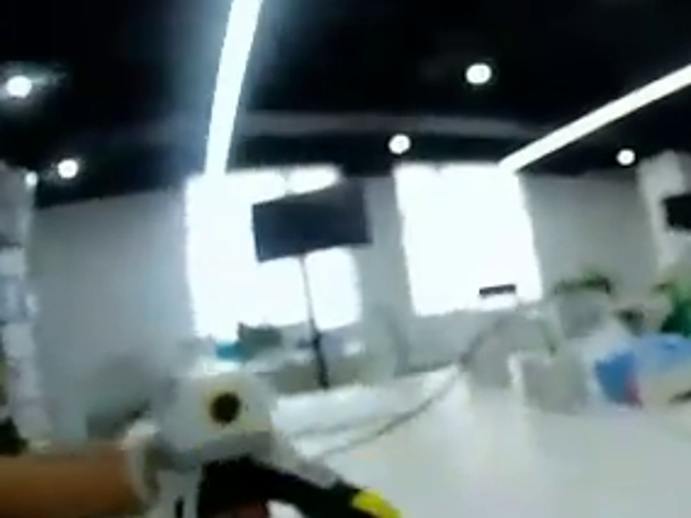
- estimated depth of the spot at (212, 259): 464 centimeters.
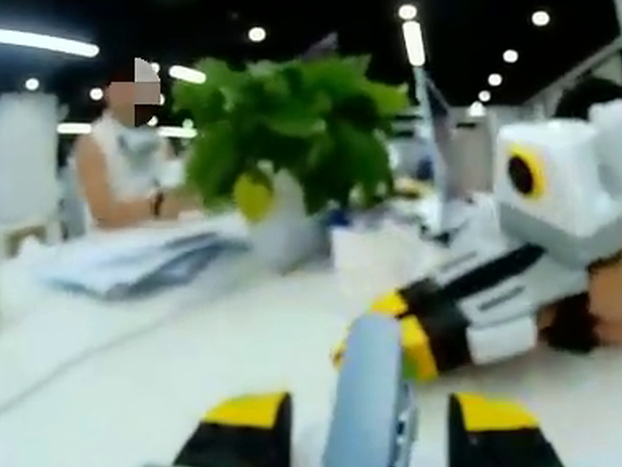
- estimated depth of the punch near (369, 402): 10 centimeters.
